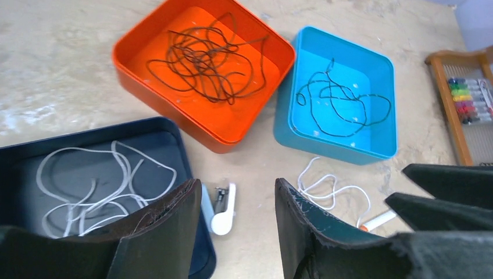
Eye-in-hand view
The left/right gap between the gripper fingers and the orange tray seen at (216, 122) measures 4.0 cm left.
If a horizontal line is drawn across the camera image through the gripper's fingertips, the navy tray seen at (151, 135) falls above it.
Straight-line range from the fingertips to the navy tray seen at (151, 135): 21.6 cm.
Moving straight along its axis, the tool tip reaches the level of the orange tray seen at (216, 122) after 18.0 cm.
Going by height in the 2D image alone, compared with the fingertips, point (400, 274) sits lower.
